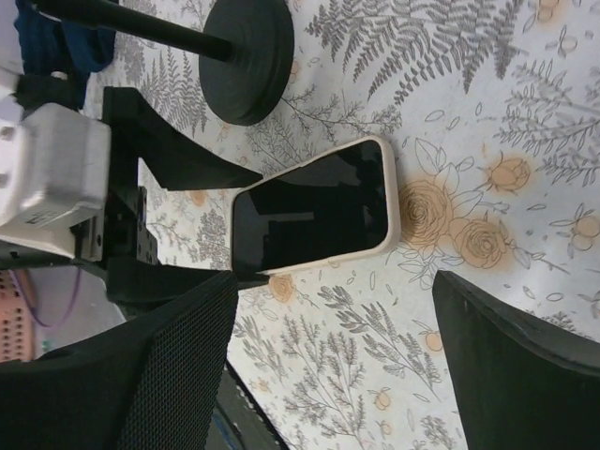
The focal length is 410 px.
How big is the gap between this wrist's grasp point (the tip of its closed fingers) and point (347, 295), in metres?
0.141

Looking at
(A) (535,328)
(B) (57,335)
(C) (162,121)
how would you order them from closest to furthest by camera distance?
(A) (535,328) → (C) (162,121) → (B) (57,335)

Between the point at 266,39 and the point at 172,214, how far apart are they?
23.0cm

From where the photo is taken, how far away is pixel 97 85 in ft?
1.973

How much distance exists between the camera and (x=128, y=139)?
251 millimetres

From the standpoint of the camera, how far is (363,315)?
0.902 feet

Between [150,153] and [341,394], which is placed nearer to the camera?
[150,153]

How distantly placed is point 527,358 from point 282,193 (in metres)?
0.242

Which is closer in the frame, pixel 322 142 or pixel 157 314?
pixel 157 314

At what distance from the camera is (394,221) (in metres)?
0.240

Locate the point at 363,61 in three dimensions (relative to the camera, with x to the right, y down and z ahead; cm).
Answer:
(4.2, -10.7, 26.4)

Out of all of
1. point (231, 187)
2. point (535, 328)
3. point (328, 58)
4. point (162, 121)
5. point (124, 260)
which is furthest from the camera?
point (231, 187)

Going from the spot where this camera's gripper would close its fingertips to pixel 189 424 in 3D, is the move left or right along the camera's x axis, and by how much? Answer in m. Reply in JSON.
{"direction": "left", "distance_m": 0.041}

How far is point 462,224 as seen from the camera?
0.723 feet

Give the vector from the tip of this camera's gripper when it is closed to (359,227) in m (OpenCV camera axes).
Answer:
(0.024, -0.018, 0.105)

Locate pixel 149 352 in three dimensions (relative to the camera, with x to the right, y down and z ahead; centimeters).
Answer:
(-3.0, 2.6, 8.4)

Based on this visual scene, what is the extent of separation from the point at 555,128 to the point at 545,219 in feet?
0.145

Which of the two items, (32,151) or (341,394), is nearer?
(32,151)

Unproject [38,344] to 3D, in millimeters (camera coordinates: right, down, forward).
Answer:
(-575, 266, 946)

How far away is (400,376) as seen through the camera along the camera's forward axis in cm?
25.5

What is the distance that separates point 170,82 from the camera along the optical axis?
451 millimetres

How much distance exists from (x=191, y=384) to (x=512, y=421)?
76mm

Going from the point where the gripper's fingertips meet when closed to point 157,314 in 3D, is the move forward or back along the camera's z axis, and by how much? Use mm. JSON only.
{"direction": "back", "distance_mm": 44}

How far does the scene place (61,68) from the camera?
1.996 ft

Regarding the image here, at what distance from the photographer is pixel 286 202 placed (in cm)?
29.9

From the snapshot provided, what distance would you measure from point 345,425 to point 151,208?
1.103ft

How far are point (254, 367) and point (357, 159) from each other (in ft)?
0.719
